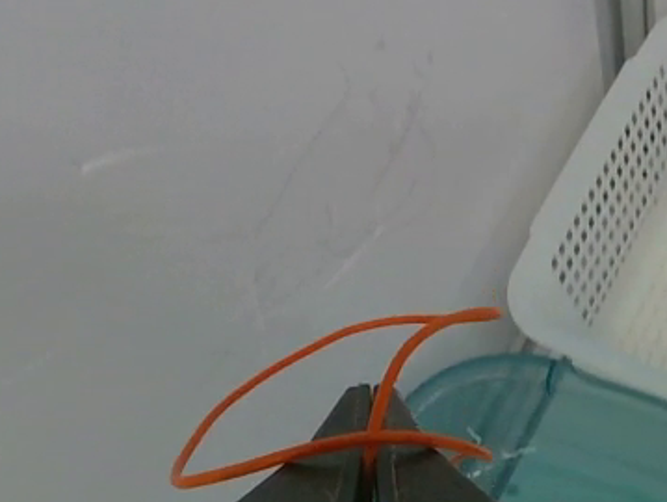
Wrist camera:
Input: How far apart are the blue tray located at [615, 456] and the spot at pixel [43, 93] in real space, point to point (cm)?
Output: 37.1
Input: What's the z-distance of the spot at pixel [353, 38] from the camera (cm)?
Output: 31.6
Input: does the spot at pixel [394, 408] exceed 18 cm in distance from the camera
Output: no
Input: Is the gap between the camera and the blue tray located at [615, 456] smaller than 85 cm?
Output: yes
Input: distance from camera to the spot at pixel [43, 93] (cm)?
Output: 21.8
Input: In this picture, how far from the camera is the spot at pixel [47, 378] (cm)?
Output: 24.6
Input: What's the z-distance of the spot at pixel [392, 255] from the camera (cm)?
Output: 39.3
